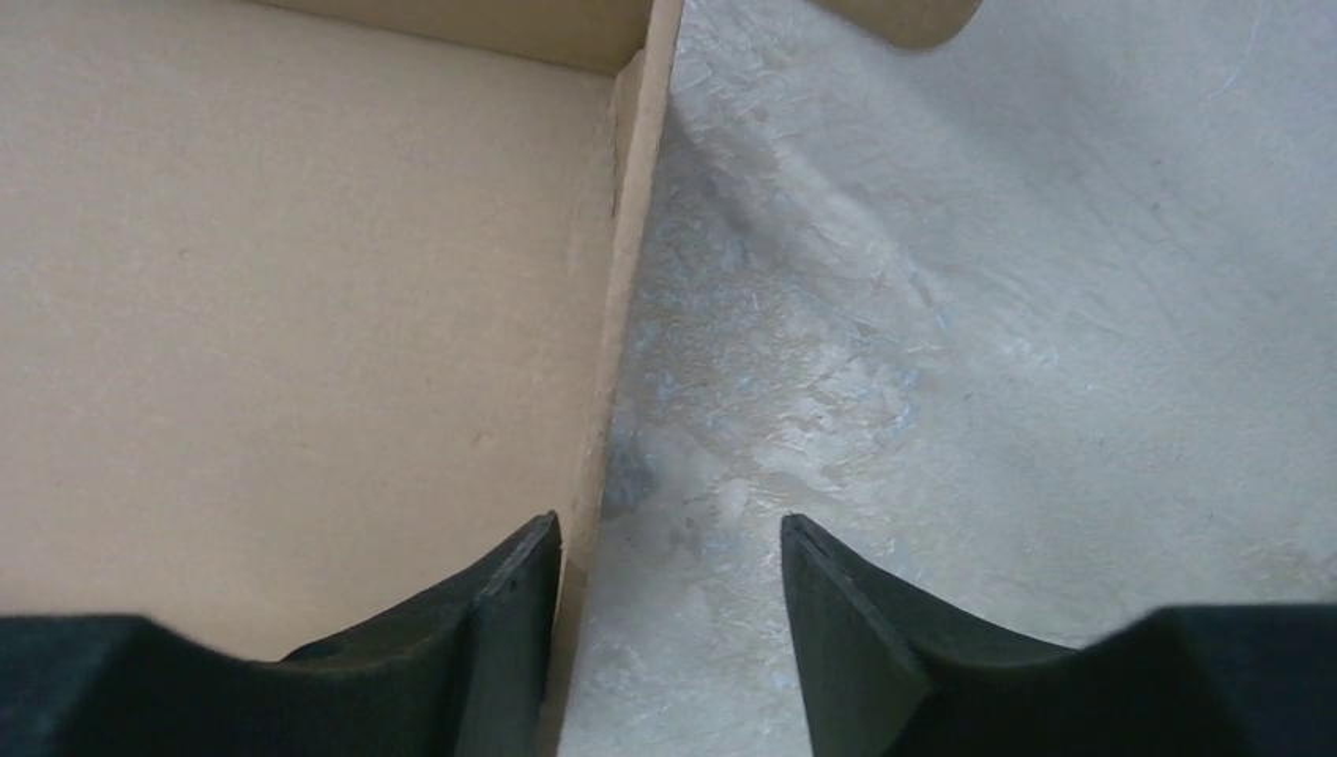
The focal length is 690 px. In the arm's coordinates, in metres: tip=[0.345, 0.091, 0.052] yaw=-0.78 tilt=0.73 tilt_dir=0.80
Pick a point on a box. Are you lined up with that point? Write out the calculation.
Box: at (327, 197)
Spot straight below the gripper: (674, 471)
Offset right in the image ≈ -0.092 m
Offset up in the image ≈ 0.073 m
Image right, in the arm's axes = (cos(yaw), sin(yaw)) = (cos(-0.78), sin(-0.78)) = (0.711, -0.703)
Image up, in the arm's axes = (-sin(yaw), cos(yaw)) = (0.703, 0.711)
Move = offset right * image right + offset up * image up = -0.092 * (0.711, -0.703) + 0.073 * (0.703, 0.711) = (-0.014, 0.117) m
New position = tip + move = (0.345, 0.091) + (-0.014, 0.117) = (0.331, 0.208) m
Length of the move = sqrt((-0.014)^2 + 0.117^2) = 0.118 m
Lined up (within 0.02 m)? 0.118 >= 0.02, so no
